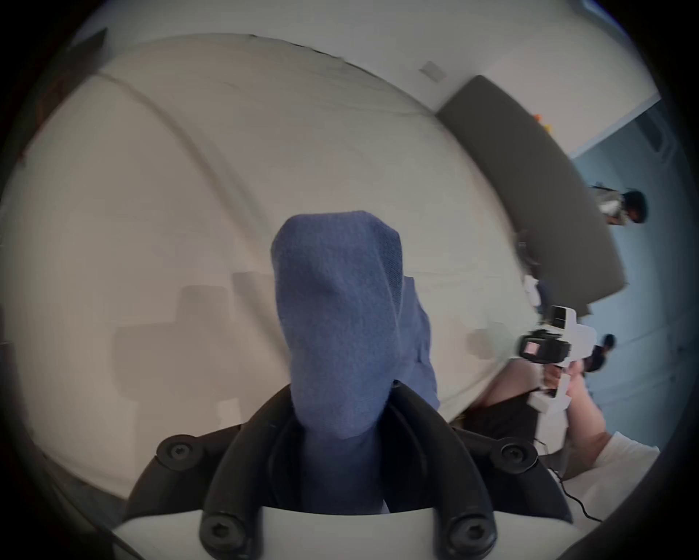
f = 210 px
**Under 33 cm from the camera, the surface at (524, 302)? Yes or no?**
no

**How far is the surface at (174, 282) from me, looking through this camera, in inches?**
I'd say 6.3 in.

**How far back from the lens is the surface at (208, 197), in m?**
Approximately 0.199 m.

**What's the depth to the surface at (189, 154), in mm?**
About 198 mm from the camera.

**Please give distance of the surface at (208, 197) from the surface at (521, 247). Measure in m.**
Somewhere around 1.042 m.

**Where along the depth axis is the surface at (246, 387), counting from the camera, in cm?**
The surface at (246, 387) sits about 16.6 cm away.

